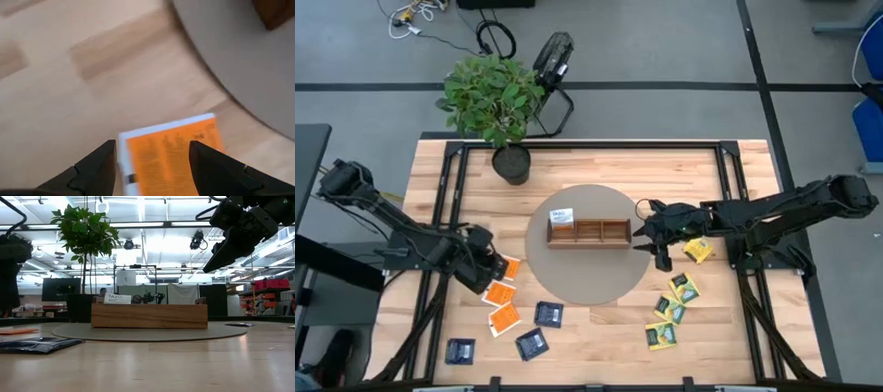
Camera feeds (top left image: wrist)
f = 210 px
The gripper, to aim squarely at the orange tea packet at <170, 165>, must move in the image down.
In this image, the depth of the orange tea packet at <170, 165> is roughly 15.2 centimeters.
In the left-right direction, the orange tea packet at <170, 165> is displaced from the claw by 1.6 centimeters right.
